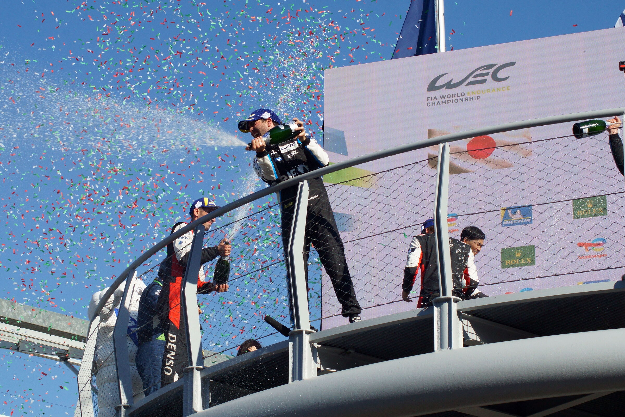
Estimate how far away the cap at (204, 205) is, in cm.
1410.3
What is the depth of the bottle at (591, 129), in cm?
1330.0
